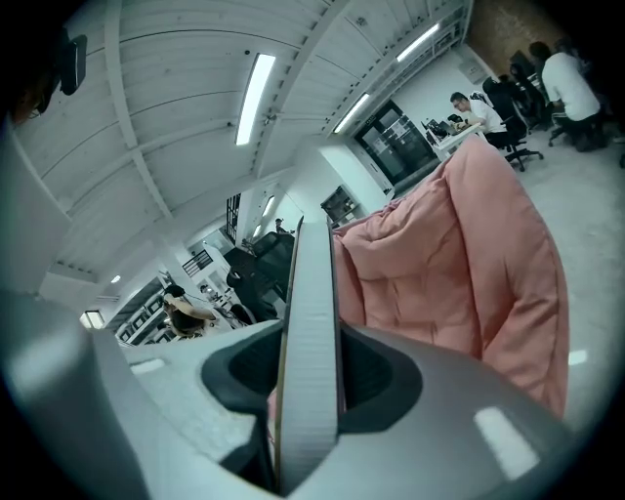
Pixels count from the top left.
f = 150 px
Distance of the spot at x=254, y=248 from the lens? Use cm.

166.3

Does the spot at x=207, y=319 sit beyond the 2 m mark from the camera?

No.

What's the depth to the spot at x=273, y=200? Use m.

5.293

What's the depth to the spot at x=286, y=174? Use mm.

4508

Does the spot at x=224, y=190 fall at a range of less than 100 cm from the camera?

No.

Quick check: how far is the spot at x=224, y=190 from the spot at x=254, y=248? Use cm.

239.4

